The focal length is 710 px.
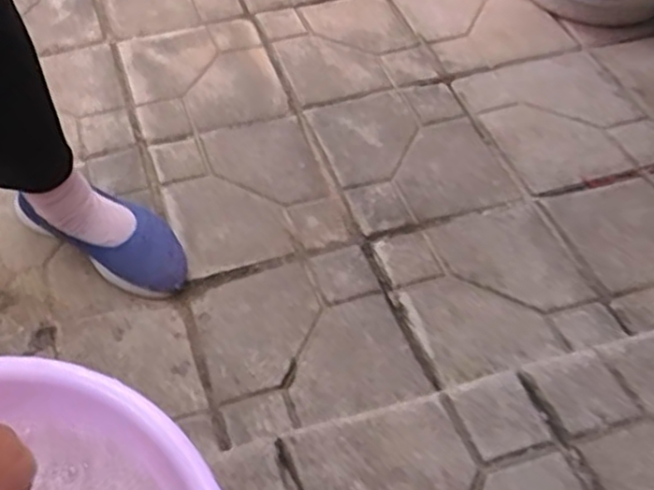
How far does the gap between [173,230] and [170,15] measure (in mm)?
460

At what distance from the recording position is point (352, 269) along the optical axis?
90.7cm

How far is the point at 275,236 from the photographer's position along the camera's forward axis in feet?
3.041

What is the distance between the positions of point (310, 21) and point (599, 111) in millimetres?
458

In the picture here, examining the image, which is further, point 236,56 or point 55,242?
point 236,56

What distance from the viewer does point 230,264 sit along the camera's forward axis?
2.939 ft

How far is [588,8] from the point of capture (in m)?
1.176

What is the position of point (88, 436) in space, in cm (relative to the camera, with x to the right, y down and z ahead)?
(-18.6, 14.8, 54.3)

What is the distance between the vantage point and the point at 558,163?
40.74 inches

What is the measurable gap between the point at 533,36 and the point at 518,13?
0.057 meters

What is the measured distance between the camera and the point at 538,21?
1231 millimetres

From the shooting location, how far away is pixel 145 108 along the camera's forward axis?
1.020 meters

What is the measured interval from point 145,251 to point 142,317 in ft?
0.262

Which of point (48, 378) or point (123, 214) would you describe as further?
point (123, 214)

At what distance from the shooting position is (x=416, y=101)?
1085 millimetres

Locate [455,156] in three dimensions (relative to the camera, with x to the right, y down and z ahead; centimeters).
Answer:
(17.2, -12.8, 103.3)

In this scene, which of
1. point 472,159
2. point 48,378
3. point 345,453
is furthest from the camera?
point 472,159

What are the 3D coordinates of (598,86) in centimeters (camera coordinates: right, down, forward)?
(39.7, -24.4, 113.6)

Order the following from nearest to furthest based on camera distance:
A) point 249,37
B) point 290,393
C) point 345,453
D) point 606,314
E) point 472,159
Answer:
point 345,453 → point 290,393 → point 606,314 → point 472,159 → point 249,37

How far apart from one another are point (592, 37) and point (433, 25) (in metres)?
0.259

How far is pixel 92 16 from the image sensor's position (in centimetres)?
113.5

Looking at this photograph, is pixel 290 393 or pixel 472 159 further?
pixel 472 159

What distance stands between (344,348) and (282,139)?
1.091 feet
